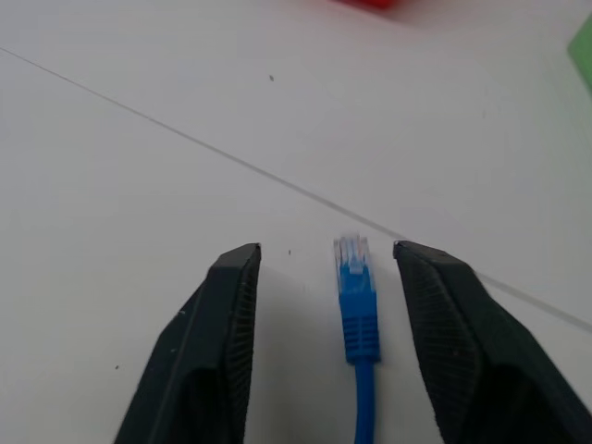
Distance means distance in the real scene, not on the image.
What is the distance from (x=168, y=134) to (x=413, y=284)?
12.3 cm

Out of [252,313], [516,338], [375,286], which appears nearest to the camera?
[516,338]

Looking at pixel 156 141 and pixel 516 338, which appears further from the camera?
pixel 156 141

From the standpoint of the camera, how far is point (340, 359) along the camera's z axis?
102mm

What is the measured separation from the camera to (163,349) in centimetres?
6.4

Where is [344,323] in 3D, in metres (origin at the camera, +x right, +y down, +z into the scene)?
(0.016, 0.030, 0.106)

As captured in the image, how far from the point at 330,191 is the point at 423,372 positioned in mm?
81

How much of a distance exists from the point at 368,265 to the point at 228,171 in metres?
0.068

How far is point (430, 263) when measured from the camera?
0.078m

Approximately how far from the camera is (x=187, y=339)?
2.45 inches

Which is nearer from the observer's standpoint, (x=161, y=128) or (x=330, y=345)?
(x=330, y=345)

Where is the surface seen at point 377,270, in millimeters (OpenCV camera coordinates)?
(29, 16, 123)

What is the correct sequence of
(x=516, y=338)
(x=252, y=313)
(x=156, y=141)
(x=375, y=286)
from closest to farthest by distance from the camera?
(x=516, y=338) → (x=252, y=313) → (x=375, y=286) → (x=156, y=141)

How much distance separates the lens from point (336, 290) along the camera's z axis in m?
0.117

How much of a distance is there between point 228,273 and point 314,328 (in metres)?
0.042

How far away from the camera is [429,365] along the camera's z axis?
2.98 inches

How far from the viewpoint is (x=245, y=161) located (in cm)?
15.2

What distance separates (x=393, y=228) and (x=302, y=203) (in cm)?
3.5

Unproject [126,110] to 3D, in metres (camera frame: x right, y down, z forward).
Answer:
(-0.076, -0.052, 0.168)

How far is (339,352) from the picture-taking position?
0.340 ft

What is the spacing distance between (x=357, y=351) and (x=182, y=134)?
116 mm

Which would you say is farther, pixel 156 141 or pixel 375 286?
pixel 156 141

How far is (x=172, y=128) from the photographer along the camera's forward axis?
6.38 inches
